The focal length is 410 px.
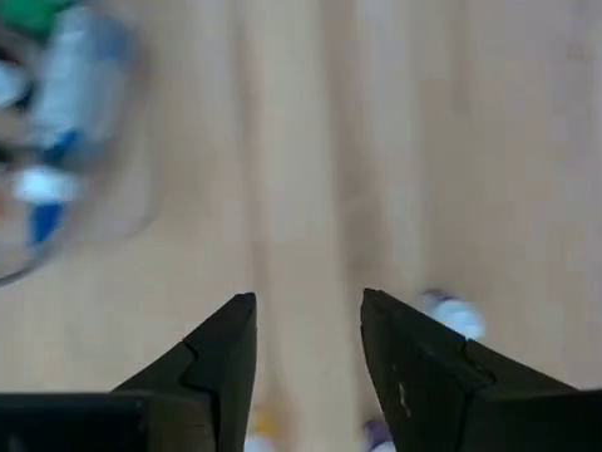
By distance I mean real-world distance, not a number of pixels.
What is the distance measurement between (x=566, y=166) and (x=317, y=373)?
17.4cm

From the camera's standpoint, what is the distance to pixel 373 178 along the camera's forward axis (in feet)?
0.739

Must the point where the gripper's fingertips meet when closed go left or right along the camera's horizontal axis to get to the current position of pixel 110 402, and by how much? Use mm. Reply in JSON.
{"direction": "left", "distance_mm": 17}

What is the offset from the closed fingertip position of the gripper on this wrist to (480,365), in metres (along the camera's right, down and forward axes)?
(0.027, 0.002, -0.043)

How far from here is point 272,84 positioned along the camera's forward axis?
0.224 metres

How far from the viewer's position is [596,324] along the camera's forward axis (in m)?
0.228

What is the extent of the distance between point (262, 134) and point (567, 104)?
164 millimetres

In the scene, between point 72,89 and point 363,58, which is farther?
point 363,58

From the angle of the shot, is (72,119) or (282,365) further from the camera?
(282,365)

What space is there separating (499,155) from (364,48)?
9.3 cm

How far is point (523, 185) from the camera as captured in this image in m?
0.227

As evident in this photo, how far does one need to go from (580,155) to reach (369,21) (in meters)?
0.133

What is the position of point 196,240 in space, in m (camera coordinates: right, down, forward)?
(-0.059, 0.008, 0.222)

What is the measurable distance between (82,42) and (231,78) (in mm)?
76

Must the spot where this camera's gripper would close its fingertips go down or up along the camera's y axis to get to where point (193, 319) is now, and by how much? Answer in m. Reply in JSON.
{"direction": "down", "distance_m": 0.032}

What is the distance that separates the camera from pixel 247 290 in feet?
0.732

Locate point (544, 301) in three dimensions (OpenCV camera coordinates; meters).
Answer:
(0.130, 0.041, 0.227)

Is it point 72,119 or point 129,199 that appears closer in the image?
point 72,119

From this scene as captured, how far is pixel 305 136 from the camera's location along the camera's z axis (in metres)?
0.224

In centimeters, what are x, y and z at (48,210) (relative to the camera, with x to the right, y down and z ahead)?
(-12.8, -0.8, 19.5)

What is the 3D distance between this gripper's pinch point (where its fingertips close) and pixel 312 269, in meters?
0.115

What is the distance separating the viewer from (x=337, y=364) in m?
0.224

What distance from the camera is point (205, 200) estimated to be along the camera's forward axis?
223 mm

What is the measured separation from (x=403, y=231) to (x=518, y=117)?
87 millimetres

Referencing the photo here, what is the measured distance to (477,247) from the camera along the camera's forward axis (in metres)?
0.227
